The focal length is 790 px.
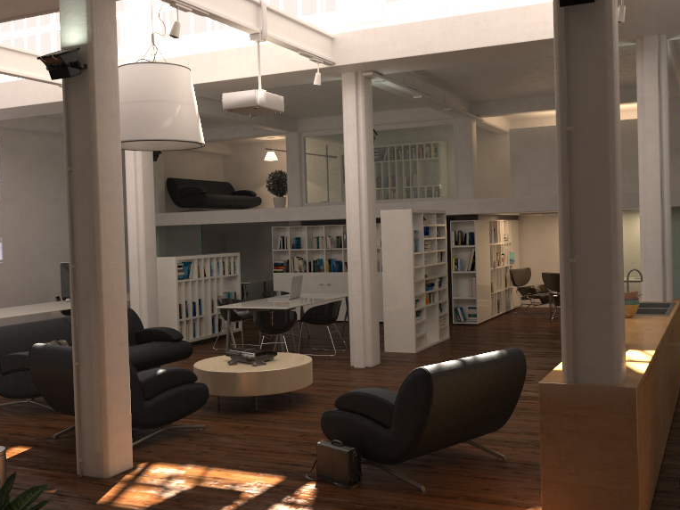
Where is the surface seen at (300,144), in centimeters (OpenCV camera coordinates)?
(-105, -295, 2118)

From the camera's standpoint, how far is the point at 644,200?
11.4 m

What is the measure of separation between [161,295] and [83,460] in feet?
28.4

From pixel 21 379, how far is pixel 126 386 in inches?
138

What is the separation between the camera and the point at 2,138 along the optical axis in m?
18.8

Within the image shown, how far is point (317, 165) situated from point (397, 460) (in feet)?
48.1

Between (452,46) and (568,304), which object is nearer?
(568,304)

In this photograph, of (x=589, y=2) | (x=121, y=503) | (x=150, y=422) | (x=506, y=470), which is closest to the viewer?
(x=589, y=2)

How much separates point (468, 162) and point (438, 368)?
1281 centimetres

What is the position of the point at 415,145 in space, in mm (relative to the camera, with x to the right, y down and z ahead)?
(1908, -2747, 19814)

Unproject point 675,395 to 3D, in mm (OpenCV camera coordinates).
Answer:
(4212, 1759, 9819)

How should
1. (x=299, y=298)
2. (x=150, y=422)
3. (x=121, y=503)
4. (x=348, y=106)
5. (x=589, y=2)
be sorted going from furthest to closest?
(x=299, y=298) → (x=348, y=106) → (x=150, y=422) → (x=121, y=503) → (x=589, y=2)

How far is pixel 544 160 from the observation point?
1880 cm

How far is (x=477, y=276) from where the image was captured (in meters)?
18.6

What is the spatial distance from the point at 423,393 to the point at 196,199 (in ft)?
57.4

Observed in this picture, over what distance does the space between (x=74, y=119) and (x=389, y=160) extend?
1306 centimetres

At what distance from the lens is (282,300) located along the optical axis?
16.1 meters

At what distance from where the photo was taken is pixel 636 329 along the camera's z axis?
8.46 m

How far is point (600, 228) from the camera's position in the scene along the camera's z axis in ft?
18.4

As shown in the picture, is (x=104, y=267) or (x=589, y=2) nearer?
(x=589, y=2)

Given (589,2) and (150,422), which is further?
(150,422)

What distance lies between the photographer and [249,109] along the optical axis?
34.7 feet

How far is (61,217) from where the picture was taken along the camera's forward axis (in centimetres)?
2039
